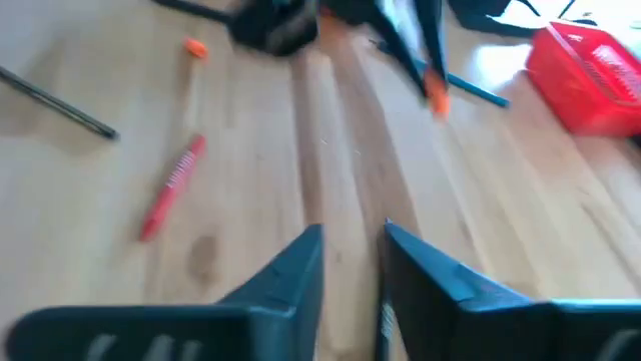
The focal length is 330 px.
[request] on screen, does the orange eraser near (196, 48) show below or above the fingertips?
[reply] In the picture, the orange eraser near (196, 48) is above the fingertips.
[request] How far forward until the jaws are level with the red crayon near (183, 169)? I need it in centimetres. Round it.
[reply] Still 11 cm.
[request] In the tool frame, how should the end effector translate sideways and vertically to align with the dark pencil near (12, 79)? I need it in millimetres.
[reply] Move the gripper 236 mm left and 42 mm up.
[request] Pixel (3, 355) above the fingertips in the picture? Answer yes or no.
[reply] No.
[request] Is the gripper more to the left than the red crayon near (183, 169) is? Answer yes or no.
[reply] no
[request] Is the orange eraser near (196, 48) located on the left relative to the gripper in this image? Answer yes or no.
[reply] yes
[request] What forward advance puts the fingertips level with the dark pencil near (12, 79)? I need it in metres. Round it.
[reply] The dark pencil near (12, 79): 0.15 m.
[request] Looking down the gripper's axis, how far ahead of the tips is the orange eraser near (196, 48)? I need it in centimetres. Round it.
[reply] Approx. 22 cm.
